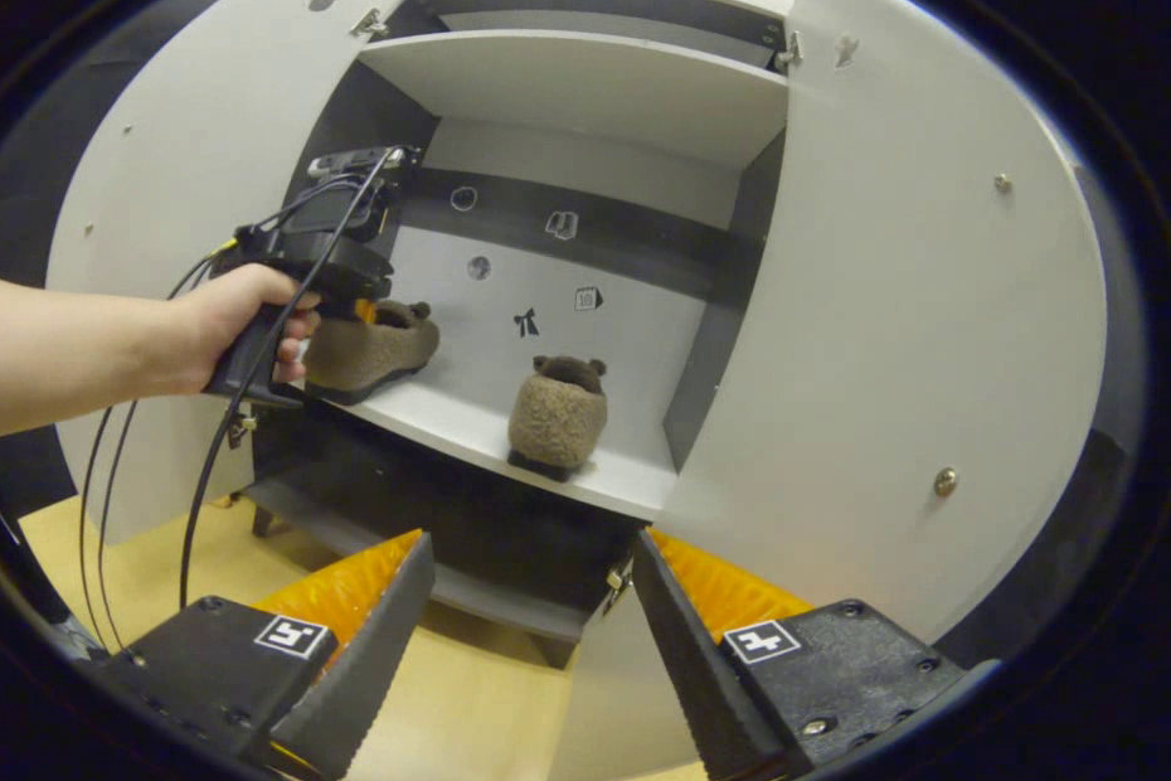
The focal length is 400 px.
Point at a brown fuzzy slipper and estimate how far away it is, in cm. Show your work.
Location: (558, 420)
Edges: (517, 399), (602, 427)
Apparent size = sqrt((602 - 517)^2 + (427 - 399)^2) = 89 px
Real size ≈ 7.2 cm
Distance from the camera = focal length * real size / apparent size = 400 * 7.2 / 89 = 32.4 cm
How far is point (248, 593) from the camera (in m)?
0.361
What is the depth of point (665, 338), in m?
0.547
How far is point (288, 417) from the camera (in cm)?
48.4
